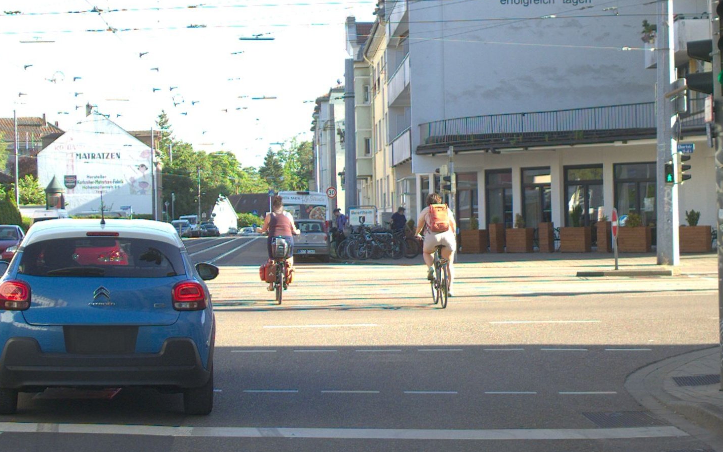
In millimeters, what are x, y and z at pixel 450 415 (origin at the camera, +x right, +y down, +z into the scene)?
(700, 1470, 13529)

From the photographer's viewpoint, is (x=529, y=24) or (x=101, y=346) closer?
(x=101, y=346)

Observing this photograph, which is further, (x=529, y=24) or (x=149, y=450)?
(x=529, y=24)

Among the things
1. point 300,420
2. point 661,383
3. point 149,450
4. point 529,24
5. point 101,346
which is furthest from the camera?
point 529,24

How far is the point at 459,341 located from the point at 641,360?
9.49ft

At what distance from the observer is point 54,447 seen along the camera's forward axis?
11.3m

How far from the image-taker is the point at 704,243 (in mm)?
53819

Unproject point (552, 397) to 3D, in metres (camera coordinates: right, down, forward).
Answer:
(1.62, 1.45, 14.69)

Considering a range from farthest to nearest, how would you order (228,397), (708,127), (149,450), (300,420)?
1. (708,127)
2. (228,397)
3. (300,420)
4. (149,450)

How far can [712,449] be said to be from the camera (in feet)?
38.3

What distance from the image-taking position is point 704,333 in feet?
69.6

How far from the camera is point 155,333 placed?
12255 mm

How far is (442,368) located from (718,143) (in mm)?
41004

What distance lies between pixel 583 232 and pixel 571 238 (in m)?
4.24

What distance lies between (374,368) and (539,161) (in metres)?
46.0

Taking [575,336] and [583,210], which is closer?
[575,336]

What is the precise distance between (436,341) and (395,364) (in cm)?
272

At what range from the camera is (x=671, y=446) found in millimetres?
11819

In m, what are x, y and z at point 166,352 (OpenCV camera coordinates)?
(-1.39, 0.89, 12.24)

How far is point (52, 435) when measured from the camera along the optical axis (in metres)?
11.9

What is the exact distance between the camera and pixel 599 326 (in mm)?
22510

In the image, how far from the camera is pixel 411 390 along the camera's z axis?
15.3 meters

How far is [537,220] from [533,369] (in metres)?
41.7
